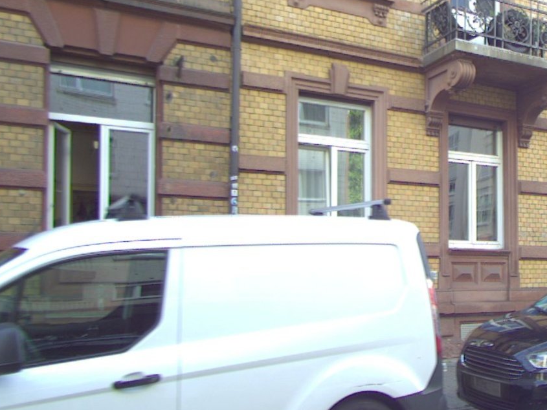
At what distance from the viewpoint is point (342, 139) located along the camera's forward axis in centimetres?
950

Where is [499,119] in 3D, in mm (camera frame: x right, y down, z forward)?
(3780, -1393, 10306)

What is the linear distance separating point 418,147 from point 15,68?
17.5 ft

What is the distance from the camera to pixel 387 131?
9501mm

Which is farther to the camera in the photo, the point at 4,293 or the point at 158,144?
the point at 158,144

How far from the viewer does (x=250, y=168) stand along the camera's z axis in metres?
8.76

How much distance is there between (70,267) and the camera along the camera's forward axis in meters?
3.55

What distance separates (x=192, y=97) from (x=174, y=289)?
5250 mm

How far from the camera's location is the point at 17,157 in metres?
7.95

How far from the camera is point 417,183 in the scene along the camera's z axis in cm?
961

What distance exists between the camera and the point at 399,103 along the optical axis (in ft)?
31.2

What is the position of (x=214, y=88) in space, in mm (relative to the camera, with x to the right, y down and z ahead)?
(-717, -1442, 8706)

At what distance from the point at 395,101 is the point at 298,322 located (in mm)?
6250

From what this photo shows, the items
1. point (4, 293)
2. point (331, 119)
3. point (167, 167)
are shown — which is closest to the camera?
point (4, 293)

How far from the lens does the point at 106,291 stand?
12.0 feet

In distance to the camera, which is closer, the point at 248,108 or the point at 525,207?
the point at 248,108

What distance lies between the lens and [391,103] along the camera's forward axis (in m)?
9.48

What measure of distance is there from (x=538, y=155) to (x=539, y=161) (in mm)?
103

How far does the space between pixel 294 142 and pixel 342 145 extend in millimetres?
728

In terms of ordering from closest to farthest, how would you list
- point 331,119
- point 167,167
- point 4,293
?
point 4,293 → point 167,167 → point 331,119

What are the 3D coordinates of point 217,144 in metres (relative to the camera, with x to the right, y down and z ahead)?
(-0.68, -0.75, 8.70)

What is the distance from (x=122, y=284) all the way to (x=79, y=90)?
28.4ft

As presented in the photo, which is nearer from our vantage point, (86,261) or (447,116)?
(86,261)
